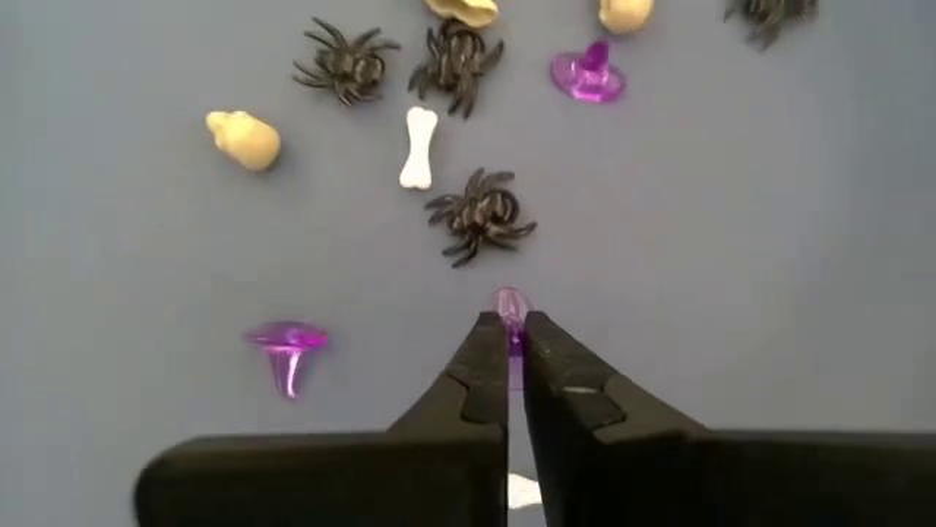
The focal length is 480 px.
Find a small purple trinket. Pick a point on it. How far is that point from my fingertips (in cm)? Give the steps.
Where the fingertips would meet: at (511, 343), depth ≈ 10.9 cm
Small purple trinket: at (590, 79), depth ≈ 15.0 cm
Ahead = object depth - fingertip depth = 15.0 - 10.9 = 4.1 cm
Right of the fingertips ≈ 2.9 cm
Down from the fingertips ≈ -7.7 cm
Straight-line distance = √(ahead² + right² + down²) = √(4.1² + 2.9² + (-7.7)²) = 9.2 cm
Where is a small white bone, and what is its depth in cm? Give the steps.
Position in the image: (420, 117)
Edge pixels: (414, 187), (423, 109)
Span in the image = √((423 - 414)² + (187 - 109)²) = 79 px
Physical span ≈ 2.5 cm
Depth = focal length · physical span / span in the image = 480 · 2.5 / 79 = 15.2 cm
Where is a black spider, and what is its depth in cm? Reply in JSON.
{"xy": [478, 212], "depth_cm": 14.5}
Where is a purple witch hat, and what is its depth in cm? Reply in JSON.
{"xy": [508, 294], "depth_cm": 14.5}
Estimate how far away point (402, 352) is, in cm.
14.3
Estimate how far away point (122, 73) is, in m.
0.153
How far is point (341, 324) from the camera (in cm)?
14.4
